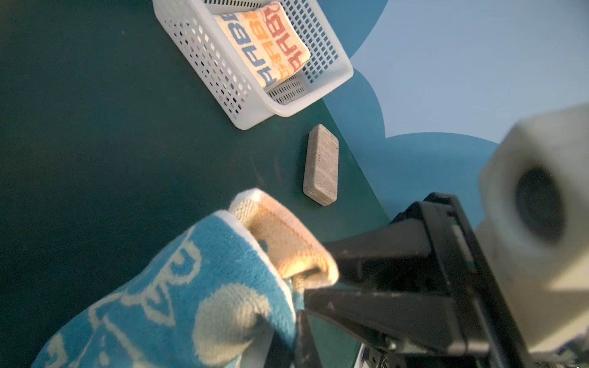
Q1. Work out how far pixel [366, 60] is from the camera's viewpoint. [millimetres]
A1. 516 millimetres

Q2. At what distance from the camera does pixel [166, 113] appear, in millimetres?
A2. 260 millimetres

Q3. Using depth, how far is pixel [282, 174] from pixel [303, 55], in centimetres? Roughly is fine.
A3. 27 centimetres

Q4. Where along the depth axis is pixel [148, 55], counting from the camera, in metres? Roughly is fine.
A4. 0.27 metres

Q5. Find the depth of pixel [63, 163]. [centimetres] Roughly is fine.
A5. 19 centimetres

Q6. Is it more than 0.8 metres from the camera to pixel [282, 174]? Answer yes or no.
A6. no

